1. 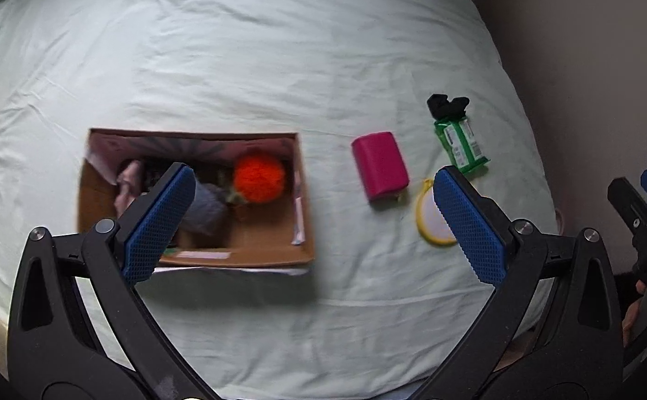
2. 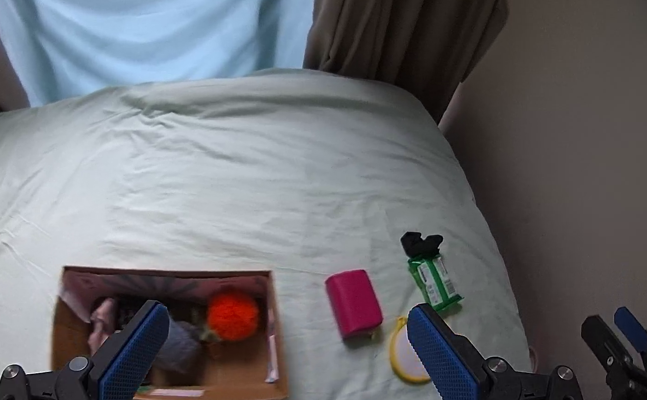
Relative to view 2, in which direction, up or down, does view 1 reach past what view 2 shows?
down
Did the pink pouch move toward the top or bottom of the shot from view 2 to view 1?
top
